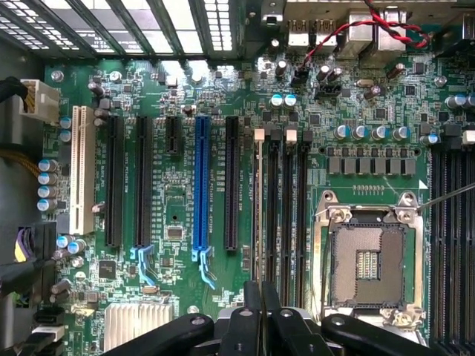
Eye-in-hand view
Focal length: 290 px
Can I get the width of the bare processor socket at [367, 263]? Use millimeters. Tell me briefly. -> About 47 mm, judging by the image.
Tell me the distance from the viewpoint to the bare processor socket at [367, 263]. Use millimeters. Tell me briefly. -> 202 mm, roughly.
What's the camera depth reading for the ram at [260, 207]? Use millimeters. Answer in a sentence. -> The depth is 198 mm.
